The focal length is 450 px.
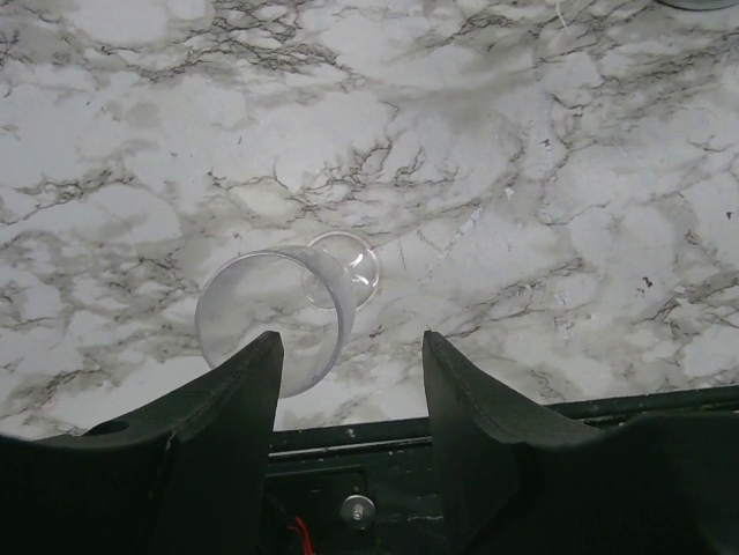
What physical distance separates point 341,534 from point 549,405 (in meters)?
0.209

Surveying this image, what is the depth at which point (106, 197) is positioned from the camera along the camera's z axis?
0.369 m

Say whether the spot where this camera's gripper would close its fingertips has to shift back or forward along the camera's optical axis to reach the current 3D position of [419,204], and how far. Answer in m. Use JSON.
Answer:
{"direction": "forward", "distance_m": 0.210}

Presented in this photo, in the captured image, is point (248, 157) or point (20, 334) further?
point (20, 334)

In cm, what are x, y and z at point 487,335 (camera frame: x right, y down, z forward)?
(9.3, 4.3, 36.9)

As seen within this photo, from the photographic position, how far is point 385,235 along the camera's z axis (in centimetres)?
36.3

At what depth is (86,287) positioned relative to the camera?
379 mm

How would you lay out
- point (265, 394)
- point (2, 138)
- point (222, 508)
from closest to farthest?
point (222, 508)
point (265, 394)
point (2, 138)

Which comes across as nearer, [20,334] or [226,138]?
[226,138]

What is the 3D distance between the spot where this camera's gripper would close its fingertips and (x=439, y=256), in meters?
0.226

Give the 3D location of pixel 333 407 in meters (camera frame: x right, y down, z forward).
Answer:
(-0.034, 0.105, 0.381)

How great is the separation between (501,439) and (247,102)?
0.356 metres

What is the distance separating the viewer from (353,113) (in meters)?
0.354

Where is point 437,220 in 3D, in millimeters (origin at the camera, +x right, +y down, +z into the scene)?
(51, -50, 360)

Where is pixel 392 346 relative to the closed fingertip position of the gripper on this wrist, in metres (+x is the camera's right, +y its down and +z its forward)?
(0.022, 0.033, 0.224)

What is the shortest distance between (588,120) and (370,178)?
0.174 meters

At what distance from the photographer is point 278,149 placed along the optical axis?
14.14 inches

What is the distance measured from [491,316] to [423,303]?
56 mm

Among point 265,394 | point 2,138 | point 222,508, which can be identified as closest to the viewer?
point 222,508

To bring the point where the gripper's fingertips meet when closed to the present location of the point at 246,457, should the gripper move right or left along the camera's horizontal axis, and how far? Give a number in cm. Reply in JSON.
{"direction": "left", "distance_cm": 2.3}

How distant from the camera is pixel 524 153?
13.83 inches

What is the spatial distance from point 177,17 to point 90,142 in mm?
122

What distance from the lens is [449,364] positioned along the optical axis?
0.110m

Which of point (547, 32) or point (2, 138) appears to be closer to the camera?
point (547, 32)

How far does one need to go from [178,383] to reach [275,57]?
10.97 inches

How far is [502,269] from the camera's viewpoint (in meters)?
0.362

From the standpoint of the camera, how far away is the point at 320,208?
363 mm
